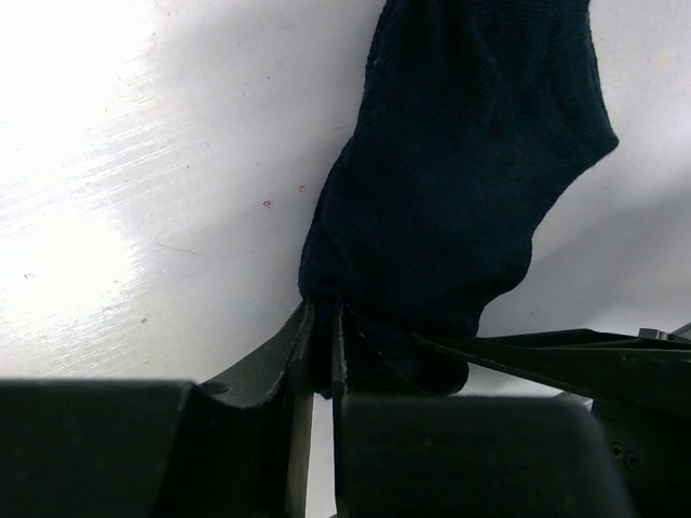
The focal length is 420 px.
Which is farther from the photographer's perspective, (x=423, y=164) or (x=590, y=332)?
(x=590, y=332)

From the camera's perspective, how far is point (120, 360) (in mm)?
141

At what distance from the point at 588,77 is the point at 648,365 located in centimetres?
9.1

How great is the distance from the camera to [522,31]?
12.5cm

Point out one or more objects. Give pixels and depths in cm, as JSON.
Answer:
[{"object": "socks", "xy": [454, 194], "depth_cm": 14.4}]

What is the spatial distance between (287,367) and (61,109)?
0.09 meters

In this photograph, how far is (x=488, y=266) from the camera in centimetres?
15.5

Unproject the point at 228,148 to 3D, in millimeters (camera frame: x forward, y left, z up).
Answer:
(124, 34, 33)

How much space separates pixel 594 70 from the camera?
0.447 ft

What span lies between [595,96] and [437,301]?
0.09 metres

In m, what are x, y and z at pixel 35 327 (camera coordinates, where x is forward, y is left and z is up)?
(0.128, 0.095, -0.020)

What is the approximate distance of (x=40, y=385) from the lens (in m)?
0.03

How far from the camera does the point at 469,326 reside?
0.547 ft

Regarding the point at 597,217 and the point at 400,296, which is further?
the point at 597,217

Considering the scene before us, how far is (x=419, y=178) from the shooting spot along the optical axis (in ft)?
0.45

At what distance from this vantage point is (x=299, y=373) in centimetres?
9.4

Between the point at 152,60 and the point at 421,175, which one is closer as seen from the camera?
the point at 152,60

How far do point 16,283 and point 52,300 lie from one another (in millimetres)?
10
